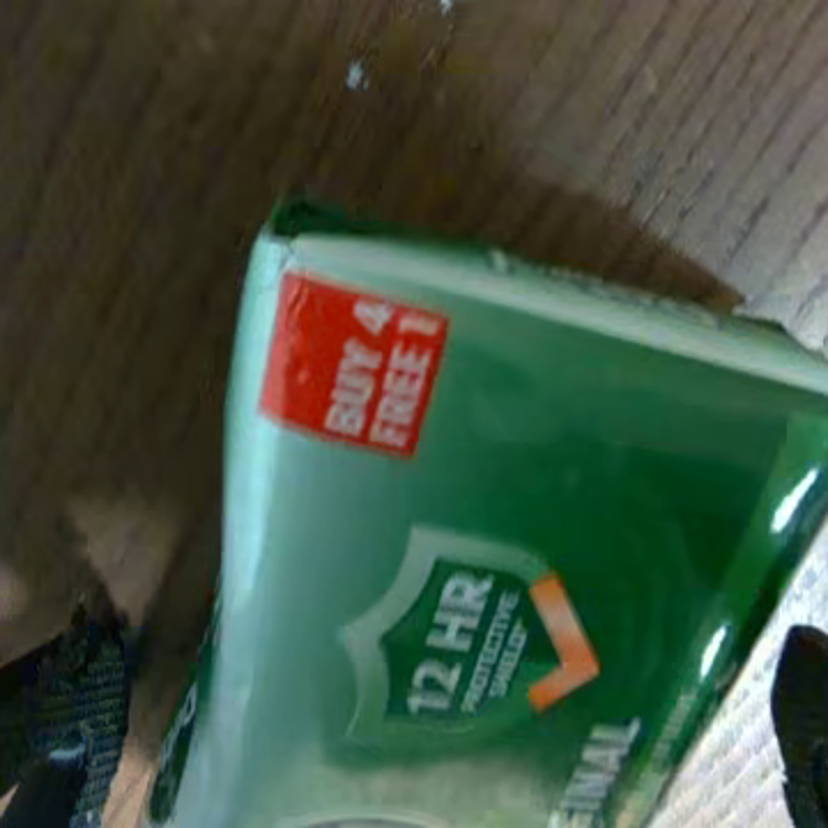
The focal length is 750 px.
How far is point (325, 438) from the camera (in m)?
0.064
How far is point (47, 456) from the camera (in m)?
0.085
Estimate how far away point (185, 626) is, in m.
0.096
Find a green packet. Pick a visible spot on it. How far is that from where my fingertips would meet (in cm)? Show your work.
Where the fingertips would meet: at (447, 685), depth: about 9.5 cm
Green packet: at (543, 451), depth: about 6.6 cm
Forward = object depth - fingertip depth = 6.6 - 9.5 = -2.9 cm
Right of the fingertips: about 0.9 cm
Down from the fingertips: about -3.1 cm
Distance = sqrt(forward^2 + right^2 + down^2) = sqrt((-2.9)^2 + 0.9^2 + (-3.1)^2) = 4.3 cm
